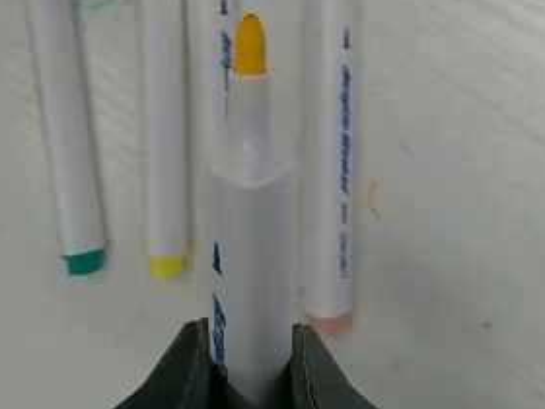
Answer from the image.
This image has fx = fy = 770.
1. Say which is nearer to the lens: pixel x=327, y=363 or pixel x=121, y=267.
Pixel x=327, y=363.
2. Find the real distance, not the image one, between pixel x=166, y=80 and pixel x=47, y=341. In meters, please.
Approx. 0.087 m.
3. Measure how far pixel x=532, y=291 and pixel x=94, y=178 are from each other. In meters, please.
Approx. 0.124 m.
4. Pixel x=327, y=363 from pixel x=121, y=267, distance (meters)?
Approx. 0.113 m.
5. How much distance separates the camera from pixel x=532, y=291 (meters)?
Approx. 0.206 m.
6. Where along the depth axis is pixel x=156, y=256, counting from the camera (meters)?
Approx. 0.213 m.
